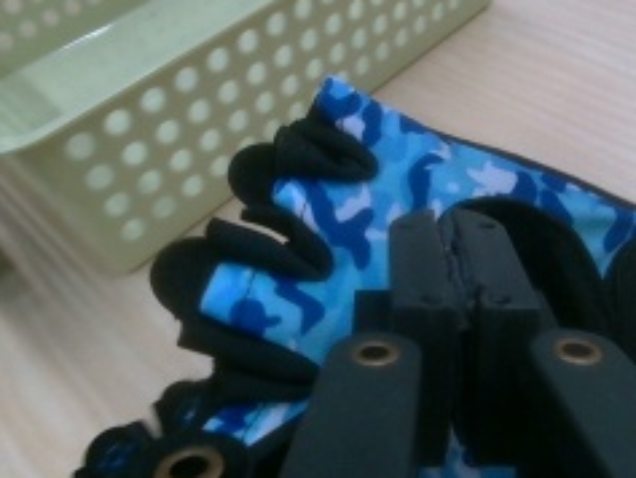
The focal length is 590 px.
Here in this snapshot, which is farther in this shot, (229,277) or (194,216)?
(194,216)

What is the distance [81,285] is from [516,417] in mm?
226

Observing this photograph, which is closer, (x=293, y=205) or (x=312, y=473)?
(x=312, y=473)

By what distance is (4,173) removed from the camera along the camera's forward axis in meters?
0.319

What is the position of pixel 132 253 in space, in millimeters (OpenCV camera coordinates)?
(-76, 6, 255)

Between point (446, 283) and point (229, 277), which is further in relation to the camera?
point (229, 277)

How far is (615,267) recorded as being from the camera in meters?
0.099

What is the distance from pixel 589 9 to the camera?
12.97 inches

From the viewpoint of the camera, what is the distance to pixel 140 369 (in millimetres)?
231

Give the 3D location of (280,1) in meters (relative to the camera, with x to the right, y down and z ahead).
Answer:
(-0.014, -0.094, 0.231)

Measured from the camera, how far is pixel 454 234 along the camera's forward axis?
3.60 inches

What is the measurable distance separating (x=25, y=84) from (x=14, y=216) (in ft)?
0.371

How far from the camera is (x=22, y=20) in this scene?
36.7 cm

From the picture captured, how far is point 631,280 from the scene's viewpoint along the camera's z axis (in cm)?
9.5

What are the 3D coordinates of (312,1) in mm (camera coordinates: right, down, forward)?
(-2, -100, 243)

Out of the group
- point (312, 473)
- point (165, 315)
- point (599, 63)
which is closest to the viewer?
point (312, 473)

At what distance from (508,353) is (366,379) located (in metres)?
0.021

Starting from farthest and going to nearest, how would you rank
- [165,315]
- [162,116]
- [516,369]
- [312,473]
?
[165,315] → [162,116] → [516,369] → [312,473]

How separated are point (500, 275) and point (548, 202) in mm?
36

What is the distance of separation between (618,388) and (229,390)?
0.196ft

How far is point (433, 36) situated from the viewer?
319mm

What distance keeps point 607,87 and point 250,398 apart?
0.269 metres

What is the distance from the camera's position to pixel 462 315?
3.05 inches
